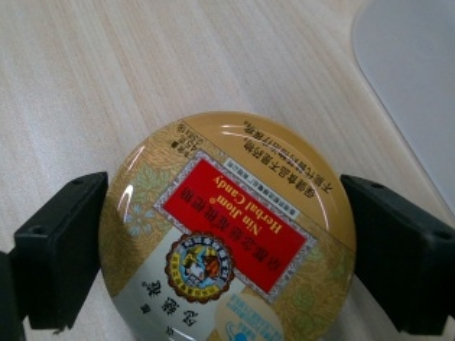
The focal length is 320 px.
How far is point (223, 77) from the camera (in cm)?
12.0
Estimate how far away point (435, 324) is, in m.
0.066
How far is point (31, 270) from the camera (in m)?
0.063
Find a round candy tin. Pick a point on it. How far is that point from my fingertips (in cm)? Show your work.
Where the fingertips would meet: at (215, 185), depth ≈ 11.2 cm
Round candy tin: at (227, 229), depth ≈ 8.6 cm
Ahead = object depth − fingertip depth = 8.6 − 11.2 = -2.6 cm
Right of the fingertips ≈ 0.1 cm
Down from the fingertips ≈ 1.0 cm
Total distance = √(ahead² + right² + down²) = √((-2.6)² + 0.1² + 1.0²) = 2.8 cm
